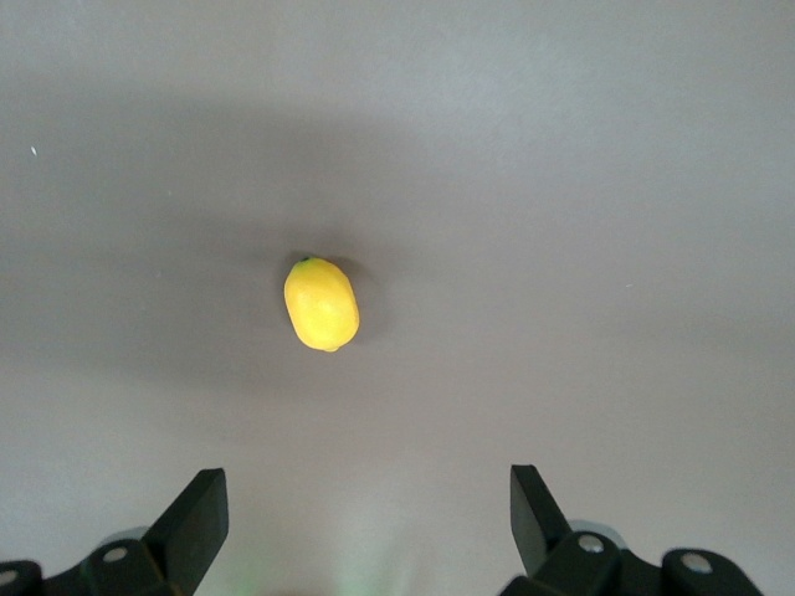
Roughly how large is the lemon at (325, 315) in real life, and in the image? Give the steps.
Physical size ≈ 8.7 cm
Edge pixels: (306, 258), (336, 349)
Size in the image = √((336 − 306)² + (349 − 258)²) = 96 px
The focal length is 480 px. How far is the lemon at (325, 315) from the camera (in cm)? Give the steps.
Depth = focal length × physical size ÷ size in the image = 480 × 8.7 ÷ 96 = 43.5 cm
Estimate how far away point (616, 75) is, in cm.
40.2
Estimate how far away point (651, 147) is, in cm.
42.4
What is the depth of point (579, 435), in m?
0.541
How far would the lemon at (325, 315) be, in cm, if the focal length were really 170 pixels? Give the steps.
Depth = focal length × physical size ÷ size in the image = 170 × 8.7 ÷ 96 = 15.4 cm
